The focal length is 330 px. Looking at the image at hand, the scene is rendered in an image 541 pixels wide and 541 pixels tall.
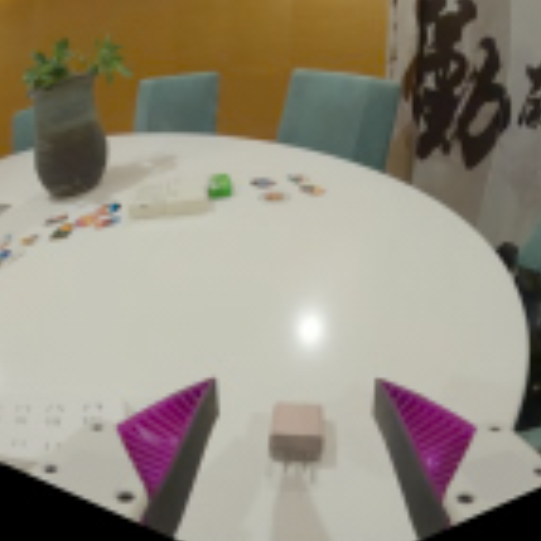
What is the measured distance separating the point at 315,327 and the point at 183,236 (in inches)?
10.84

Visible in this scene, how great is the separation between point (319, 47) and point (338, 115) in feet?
4.289

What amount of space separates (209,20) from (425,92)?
1.960 metres

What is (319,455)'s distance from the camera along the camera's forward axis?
0.230 metres

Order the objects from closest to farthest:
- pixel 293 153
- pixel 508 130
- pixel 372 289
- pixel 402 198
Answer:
pixel 372 289, pixel 402 198, pixel 293 153, pixel 508 130

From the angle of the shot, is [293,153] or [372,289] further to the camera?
[293,153]

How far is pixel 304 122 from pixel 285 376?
45.96 inches

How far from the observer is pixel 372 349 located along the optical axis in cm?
32.7

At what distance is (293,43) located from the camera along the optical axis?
6.589ft

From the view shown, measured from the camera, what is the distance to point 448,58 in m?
0.939

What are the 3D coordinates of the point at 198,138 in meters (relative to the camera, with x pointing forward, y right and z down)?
(1.057, -0.254, -0.451)

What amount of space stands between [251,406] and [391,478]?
0.137 metres

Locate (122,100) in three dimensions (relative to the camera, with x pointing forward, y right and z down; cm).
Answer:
(243.0, -134.0, -147.6)

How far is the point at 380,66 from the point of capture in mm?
1866

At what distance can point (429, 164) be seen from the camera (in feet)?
4.083

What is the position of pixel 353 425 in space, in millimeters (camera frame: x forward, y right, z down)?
(258, 69, 135)

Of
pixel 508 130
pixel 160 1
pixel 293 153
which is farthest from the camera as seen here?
pixel 160 1

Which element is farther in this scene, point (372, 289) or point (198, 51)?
point (198, 51)

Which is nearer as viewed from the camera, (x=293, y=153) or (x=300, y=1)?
(x=293, y=153)

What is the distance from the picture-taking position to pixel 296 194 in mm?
643

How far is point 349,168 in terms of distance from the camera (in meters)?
0.787

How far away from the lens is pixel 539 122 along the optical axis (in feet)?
2.807

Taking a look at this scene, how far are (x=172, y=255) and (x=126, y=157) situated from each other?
2.103 feet
